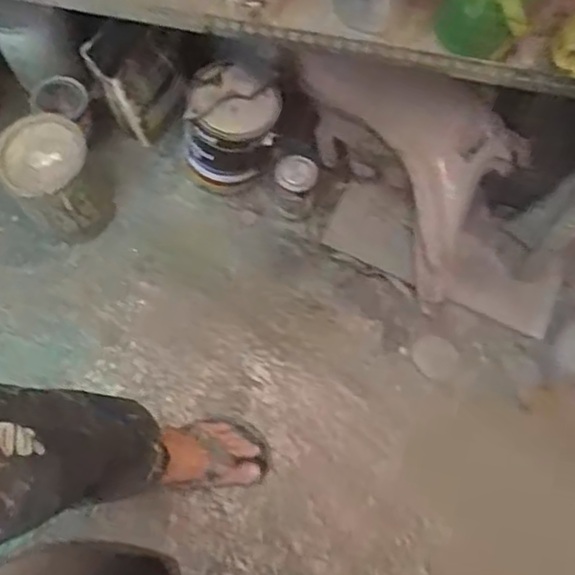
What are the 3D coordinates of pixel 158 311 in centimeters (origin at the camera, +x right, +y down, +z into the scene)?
(-25.0, 4.5, 129.1)

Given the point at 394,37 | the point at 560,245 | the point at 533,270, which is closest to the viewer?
the point at 394,37

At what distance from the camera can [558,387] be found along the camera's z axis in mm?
1197

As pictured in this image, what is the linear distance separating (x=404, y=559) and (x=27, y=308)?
805mm

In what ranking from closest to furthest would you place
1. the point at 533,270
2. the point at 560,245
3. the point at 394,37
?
the point at 394,37, the point at 560,245, the point at 533,270

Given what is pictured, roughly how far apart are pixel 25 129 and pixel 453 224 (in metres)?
0.803

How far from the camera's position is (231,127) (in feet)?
3.893

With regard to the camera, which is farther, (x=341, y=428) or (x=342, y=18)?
(x=341, y=428)

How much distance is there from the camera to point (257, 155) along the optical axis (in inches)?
49.62

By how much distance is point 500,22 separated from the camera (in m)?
0.803

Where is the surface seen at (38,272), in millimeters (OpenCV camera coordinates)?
(-500, -30, 1319)

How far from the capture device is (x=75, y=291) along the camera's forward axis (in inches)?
51.28

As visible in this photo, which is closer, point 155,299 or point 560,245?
point 560,245

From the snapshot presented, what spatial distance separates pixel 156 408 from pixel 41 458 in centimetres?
45.8

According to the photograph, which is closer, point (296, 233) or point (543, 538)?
point (543, 538)

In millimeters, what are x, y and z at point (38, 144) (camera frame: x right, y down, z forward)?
(-455, -261, 1183)

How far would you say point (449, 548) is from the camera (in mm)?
1168

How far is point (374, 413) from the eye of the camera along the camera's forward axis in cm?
121.4

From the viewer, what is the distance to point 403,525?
1150 millimetres

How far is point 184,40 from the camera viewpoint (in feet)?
4.070

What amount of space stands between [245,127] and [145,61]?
0.864 ft

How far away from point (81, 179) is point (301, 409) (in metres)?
0.594

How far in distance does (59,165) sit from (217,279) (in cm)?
37.0
